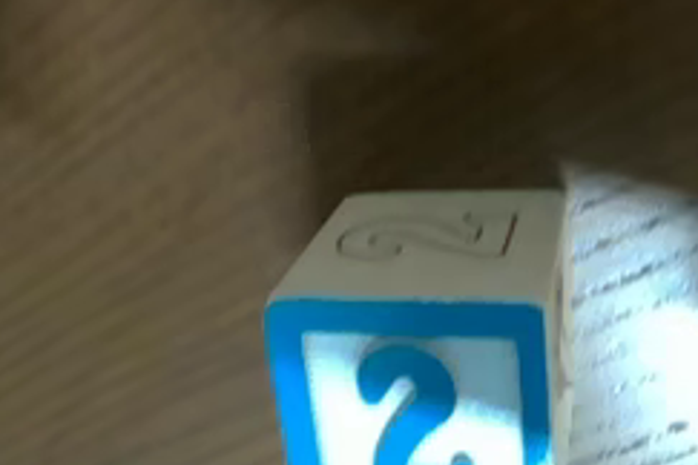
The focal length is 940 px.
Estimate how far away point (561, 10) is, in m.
0.106
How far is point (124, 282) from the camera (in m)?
0.139
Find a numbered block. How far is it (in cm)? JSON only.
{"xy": [412, 325], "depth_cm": 9.1}
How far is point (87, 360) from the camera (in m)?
0.147
